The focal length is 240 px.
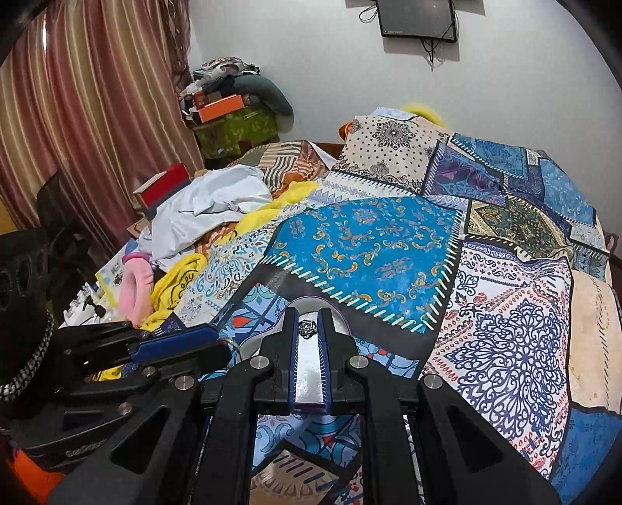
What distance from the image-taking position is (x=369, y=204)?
1.108 ft

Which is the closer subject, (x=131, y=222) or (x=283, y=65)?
(x=283, y=65)

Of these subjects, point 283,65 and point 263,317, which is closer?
point 263,317

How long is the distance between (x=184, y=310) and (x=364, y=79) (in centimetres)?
144.8

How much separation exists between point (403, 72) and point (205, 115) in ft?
3.87

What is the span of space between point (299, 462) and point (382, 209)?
32.2cm

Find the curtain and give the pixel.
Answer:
[89, 116]

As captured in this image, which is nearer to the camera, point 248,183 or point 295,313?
point 295,313

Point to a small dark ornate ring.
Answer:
(308,328)

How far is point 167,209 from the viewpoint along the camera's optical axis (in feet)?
2.40

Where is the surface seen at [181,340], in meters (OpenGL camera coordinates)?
(-0.075, -0.051, -0.128)

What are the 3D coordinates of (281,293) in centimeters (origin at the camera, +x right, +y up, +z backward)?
(-2.3, -3.9, -25.4)

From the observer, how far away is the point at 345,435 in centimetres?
13.1

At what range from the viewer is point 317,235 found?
0.30 m

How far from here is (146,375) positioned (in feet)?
0.28

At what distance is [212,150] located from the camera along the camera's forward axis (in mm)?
1503

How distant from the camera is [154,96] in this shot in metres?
1.17

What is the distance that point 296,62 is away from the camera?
1.18 metres

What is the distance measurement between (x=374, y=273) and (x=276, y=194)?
2.195 feet
